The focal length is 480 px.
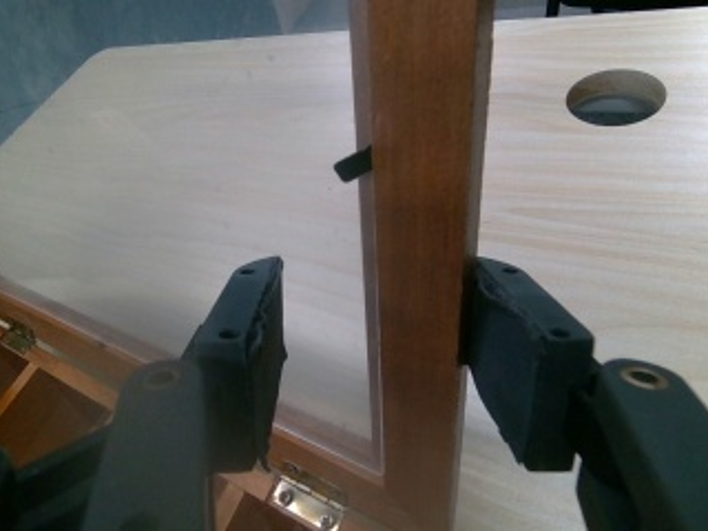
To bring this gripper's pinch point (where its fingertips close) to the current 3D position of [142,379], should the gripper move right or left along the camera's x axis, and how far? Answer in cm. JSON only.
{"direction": "left", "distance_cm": 3.4}

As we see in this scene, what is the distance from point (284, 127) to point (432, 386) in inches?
2.21

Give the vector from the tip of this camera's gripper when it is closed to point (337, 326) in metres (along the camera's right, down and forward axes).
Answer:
(-0.008, 0.007, -0.003)

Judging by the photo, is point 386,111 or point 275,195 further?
point 275,195

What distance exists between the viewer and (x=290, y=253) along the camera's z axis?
106 millimetres

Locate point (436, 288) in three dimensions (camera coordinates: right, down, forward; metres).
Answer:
(0.014, 0.004, 0.083)

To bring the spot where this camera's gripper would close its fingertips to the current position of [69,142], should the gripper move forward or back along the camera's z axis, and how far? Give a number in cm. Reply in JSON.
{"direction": "forward", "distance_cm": 4.8}

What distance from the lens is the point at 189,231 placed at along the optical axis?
0.139 meters

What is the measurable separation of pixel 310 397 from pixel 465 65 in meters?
0.101

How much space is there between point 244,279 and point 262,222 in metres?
0.022

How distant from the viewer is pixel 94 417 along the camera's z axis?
0.776 feet

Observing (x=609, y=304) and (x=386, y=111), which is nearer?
(x=386, y=111)

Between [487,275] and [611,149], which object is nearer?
[487,275]

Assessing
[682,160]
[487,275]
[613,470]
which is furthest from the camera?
[682,160]

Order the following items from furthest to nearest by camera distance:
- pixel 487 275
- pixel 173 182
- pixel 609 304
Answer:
pixel 609 304 > pixel 173 182 > pixel 487 275

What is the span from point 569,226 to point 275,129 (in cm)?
19.2

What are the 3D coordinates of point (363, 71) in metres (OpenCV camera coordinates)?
(0.001, -0.029, 0.073)

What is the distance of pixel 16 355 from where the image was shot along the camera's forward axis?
228 mm

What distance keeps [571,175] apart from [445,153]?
0.699ft

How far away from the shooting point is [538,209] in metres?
0.251

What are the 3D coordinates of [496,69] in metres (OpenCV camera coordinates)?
(0.096, -0.132, 0.326)

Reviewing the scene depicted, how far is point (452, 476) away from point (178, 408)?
0.065 metres

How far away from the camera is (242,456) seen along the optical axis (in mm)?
79

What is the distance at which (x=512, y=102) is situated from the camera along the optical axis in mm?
303

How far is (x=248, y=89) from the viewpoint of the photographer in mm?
89

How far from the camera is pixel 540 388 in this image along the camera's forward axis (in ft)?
0.241

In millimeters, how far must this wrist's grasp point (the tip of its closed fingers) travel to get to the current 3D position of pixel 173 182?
63
